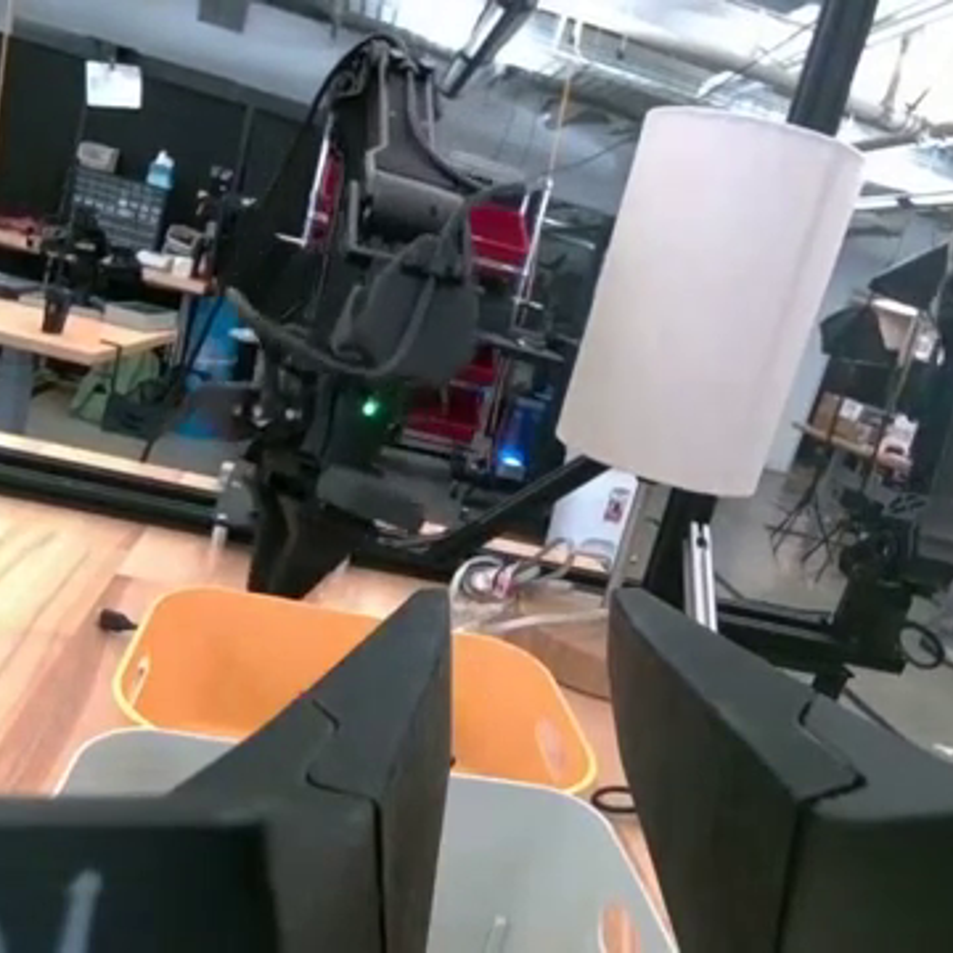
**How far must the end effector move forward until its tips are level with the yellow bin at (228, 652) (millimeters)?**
292

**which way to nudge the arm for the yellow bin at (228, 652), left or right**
left

